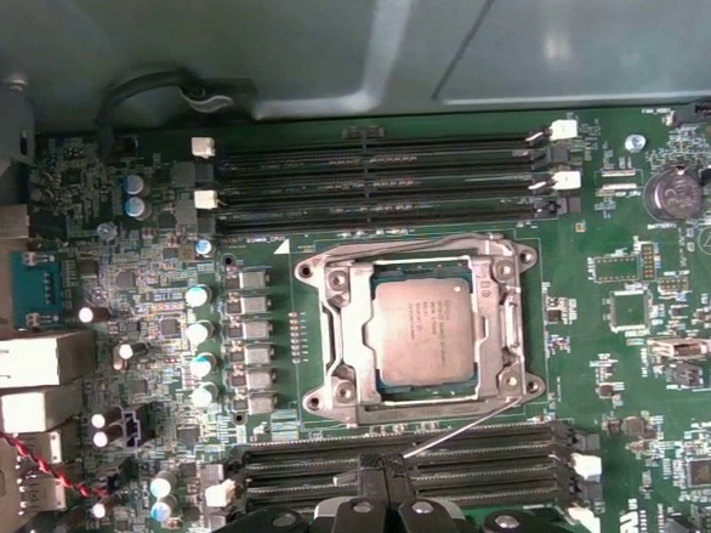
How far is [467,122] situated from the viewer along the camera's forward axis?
206 mm

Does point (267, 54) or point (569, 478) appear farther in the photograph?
point (569, 478)

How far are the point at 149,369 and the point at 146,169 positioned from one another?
3.30 inches

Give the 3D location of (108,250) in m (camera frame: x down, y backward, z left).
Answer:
(-0.007, -0.198, 0.103)

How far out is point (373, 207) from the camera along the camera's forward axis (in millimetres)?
202

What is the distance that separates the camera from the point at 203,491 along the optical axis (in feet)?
0.610

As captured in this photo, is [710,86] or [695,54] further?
[710,86]

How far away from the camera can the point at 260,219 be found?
0.200 meters

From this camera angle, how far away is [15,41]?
5.09 inches

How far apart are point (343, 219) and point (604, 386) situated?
135 mm

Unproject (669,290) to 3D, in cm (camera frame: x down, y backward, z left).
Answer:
(1.1, -21.1, -13.8)

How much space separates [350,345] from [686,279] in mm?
151

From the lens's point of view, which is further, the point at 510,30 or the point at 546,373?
the point at 546,373

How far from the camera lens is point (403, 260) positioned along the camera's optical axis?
20.2cm

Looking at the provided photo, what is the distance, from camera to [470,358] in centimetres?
19.7

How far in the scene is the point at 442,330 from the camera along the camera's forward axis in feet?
0.645

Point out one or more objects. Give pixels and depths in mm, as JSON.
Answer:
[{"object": "green board", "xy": [640, 383], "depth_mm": 209}, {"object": "metal cover", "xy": [508, 299], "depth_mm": 200}, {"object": "socket", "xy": [330, 401], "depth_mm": 196}, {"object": "chip", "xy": [427, 332], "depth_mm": 196}]

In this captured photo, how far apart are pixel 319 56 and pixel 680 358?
0.606 feet
